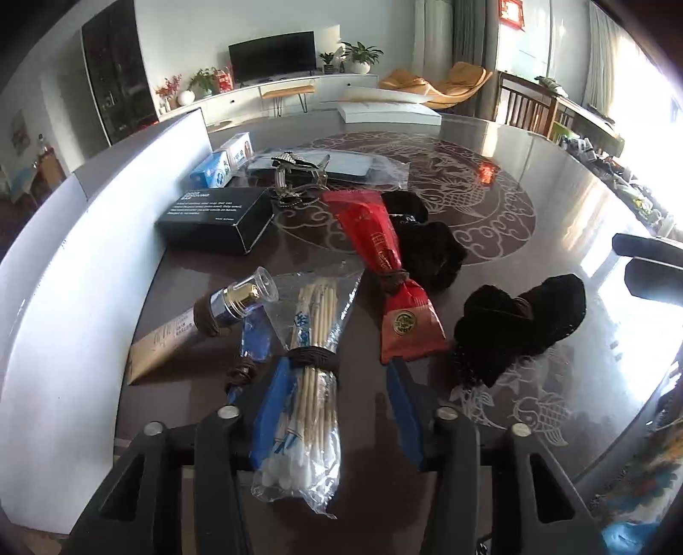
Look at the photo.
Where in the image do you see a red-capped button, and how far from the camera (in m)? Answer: I can't spot any red-capped button.
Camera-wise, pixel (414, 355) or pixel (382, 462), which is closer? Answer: It looks like pixel (382, 462) is nearer.
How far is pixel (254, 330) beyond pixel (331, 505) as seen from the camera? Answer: Approximately 0.039 m.
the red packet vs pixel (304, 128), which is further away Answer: Probably pixel (304, 128).
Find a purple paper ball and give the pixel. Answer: I can't tell, because I don't see any purple paper ball.
